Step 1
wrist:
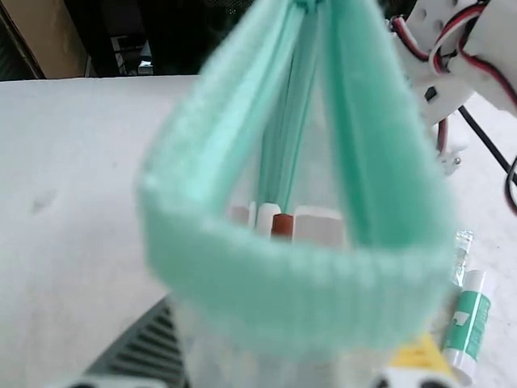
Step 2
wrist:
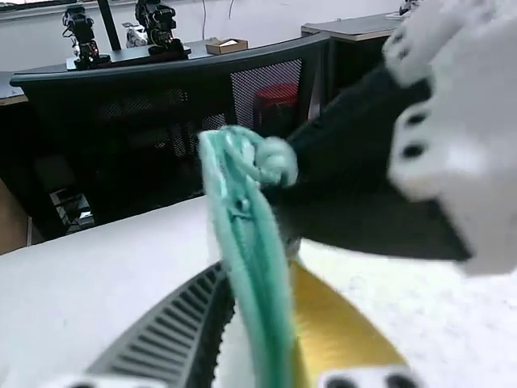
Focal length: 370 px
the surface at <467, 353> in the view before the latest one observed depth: 238 millimeters.
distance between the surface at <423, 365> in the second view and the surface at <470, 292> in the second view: 98 millimeters.
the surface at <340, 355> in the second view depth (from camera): 83 millimeters.
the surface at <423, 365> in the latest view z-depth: 287 millimeters.
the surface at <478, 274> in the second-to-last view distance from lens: 277 millimeters.
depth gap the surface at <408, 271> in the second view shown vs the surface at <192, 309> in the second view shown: 261 millimeters.
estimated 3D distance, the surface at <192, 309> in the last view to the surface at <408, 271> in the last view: 317 millimeters.
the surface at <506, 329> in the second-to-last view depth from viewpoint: 255 millimeters.
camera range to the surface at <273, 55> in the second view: 646 millimeters.
